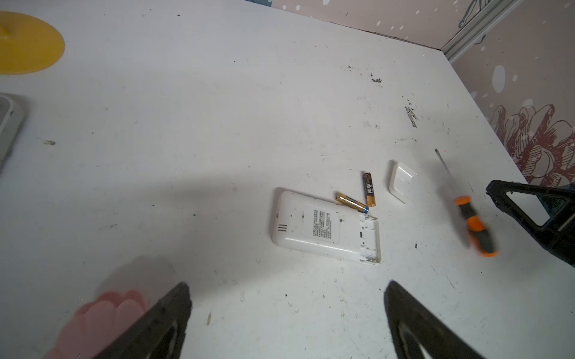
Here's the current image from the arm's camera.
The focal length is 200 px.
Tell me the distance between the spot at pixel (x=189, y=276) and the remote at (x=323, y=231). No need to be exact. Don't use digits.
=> thirteen centimetres
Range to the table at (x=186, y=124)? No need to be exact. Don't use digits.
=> twenty-two centimetres
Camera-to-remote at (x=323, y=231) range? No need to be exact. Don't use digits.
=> twenty-one centimetres
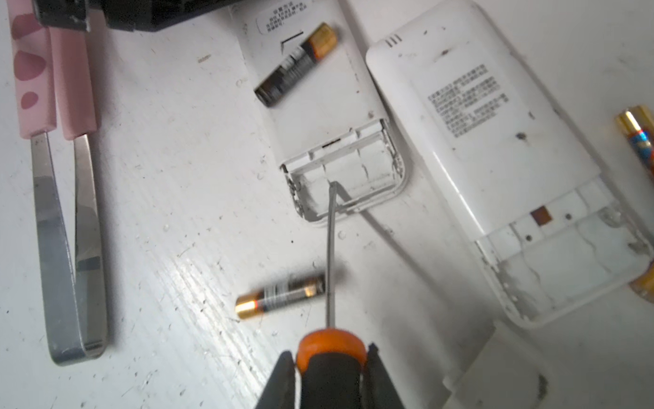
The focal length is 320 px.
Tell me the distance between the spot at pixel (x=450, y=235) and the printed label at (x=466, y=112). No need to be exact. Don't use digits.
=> five centimetres
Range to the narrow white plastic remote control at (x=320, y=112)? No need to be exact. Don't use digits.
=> fourteen centimetres
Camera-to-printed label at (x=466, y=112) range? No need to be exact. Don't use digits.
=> thirteen centimetres
